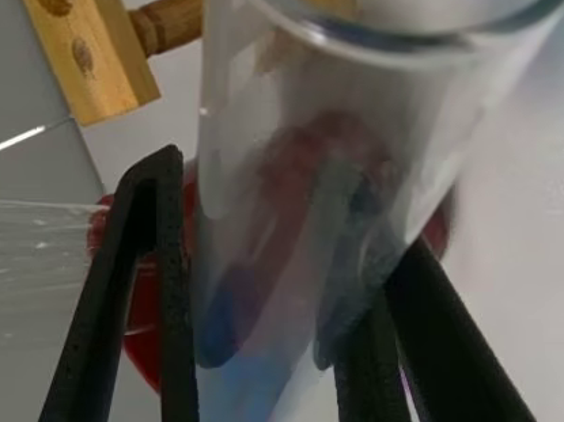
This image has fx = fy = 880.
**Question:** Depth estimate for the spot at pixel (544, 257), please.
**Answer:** Approx. 26.8 cm.

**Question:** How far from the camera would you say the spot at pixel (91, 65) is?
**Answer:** Approx. 23.2 cm.

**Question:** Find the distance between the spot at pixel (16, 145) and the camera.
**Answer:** Approx. 43.6 cm.

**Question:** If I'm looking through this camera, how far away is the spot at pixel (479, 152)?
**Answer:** Approx. 26.8 cm.

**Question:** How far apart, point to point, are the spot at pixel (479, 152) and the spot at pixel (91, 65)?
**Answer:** Approx. 11.7 cm.

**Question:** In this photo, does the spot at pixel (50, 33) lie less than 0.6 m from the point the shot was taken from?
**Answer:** Yes.

